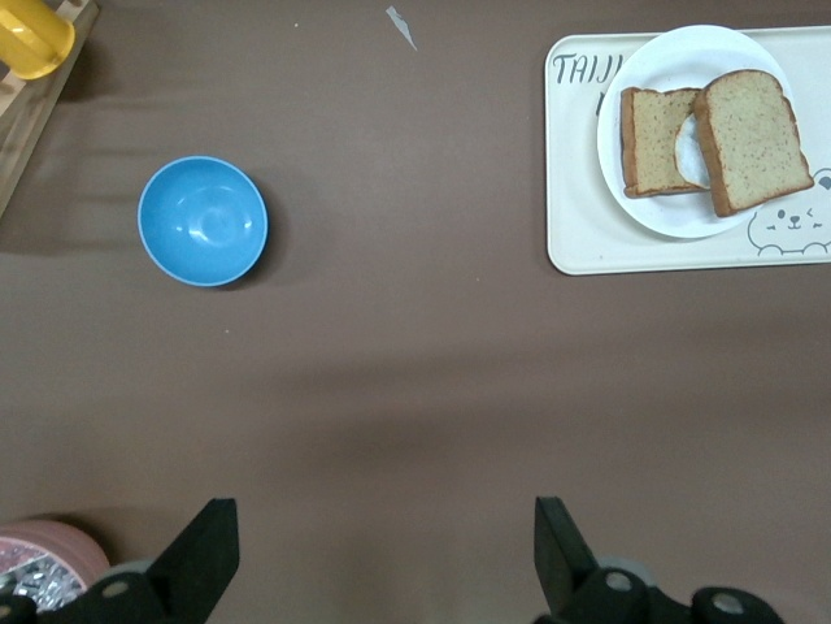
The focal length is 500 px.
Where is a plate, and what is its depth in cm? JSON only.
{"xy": [691, 55], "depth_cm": 55.6}
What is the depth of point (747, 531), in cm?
64.9
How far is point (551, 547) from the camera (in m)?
0.130
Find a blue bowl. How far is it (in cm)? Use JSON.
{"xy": [203, 220], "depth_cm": 56.1}
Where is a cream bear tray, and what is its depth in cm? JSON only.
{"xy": [595, 237], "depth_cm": 59.2}
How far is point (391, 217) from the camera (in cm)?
58.1
